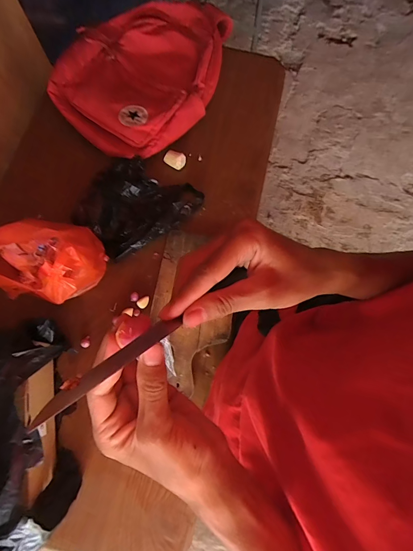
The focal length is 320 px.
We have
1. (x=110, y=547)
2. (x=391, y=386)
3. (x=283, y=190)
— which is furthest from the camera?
(x=283, y=190)

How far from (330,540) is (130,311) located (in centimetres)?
53.7

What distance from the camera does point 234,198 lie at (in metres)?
0.764

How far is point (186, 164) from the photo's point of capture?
0.778 meters

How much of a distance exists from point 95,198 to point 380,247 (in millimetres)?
1353

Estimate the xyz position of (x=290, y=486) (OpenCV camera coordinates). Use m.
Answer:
(0.066, 0.167, 0.254)

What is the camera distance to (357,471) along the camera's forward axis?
0.197m

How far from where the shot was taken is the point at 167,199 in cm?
74.1

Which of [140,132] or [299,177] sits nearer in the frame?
[140,132]

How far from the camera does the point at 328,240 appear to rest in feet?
5.048

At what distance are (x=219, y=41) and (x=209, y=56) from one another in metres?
0.067

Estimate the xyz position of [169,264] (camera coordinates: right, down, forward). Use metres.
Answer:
(-0.081, -0.025, 0.697)

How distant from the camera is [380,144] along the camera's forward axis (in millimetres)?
1706

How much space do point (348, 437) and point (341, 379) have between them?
5.5cm

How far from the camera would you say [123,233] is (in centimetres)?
70.9

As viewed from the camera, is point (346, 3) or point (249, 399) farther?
point (346, 3)

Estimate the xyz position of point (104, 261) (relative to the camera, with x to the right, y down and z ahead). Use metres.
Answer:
(-0.215, -0.029, 0.676)

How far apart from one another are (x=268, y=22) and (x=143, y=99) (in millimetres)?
1676

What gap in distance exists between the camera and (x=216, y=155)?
79.5cm

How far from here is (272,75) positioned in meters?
0.887

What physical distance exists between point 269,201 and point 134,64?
925 mm

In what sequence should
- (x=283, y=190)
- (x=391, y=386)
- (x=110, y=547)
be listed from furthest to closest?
(x=283, y=190) > (x=110, y=547) > (x=391, y=386)

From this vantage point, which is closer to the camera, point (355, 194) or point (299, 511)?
point (299, 511)
